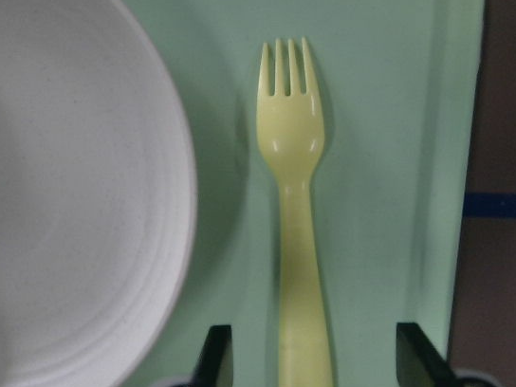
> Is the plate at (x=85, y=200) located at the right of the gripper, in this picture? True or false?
False.
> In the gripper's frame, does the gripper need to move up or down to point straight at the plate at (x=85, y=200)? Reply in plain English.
For pointing at the plate at (x=85, y=200), the required vertical shift in the gripper's own frame is up.
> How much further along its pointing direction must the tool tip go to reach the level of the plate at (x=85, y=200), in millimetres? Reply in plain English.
Measured along the approach axis, the fingertips are short of the plate at (x=85, y=200) by 24 mm.
